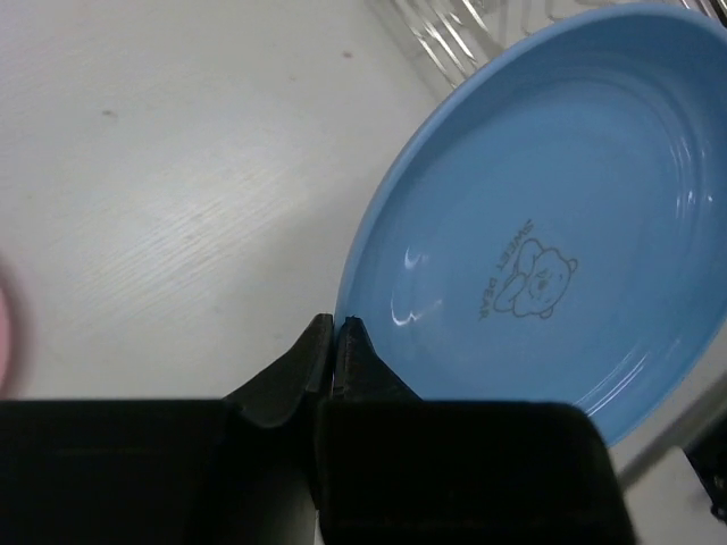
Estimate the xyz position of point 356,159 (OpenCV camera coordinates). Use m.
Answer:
(0.001, -0.103, 0.393)

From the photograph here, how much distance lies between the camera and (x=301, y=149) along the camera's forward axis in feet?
1.25

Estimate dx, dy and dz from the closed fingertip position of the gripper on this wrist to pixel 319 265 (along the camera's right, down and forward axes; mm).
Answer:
(-25, -27, 232)

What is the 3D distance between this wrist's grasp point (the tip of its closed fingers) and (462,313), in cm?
6.1

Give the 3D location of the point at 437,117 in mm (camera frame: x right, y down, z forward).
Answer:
(25, -47, 133)

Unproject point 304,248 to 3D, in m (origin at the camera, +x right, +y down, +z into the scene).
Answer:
(-0.042, -0.024, 0.379)

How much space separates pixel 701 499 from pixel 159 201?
605 mm

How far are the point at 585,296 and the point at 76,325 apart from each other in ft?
1.14

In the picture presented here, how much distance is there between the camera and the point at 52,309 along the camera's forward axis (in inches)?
13.13

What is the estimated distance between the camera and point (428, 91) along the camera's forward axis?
411 millimetres

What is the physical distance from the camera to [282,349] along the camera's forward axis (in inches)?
14.63

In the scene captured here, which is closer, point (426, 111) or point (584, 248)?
point (584, 248)

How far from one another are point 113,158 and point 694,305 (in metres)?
0.40

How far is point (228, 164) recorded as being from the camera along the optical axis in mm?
368

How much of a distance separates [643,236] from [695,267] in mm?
35

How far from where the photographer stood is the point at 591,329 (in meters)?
0.21

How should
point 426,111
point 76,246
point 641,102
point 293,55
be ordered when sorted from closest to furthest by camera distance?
point 641,102 → point 76,246 → point 293,55 → point 426,111

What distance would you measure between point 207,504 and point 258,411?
0.117 feet

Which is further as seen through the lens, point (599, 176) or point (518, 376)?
point (518, 376)

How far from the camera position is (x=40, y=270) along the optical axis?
1.092 feet

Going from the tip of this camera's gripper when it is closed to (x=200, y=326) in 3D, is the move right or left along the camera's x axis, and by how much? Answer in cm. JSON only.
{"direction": "left", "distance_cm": 11.9}

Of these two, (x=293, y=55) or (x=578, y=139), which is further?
(x=293, y=55)

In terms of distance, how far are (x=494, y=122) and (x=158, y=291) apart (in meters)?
0.29

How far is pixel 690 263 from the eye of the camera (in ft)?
0.70

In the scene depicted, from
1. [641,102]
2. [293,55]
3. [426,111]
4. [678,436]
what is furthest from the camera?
[678,436]

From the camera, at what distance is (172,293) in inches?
13.93

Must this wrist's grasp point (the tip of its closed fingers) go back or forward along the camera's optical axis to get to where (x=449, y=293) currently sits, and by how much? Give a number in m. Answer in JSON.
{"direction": "forward", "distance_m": 0.029}
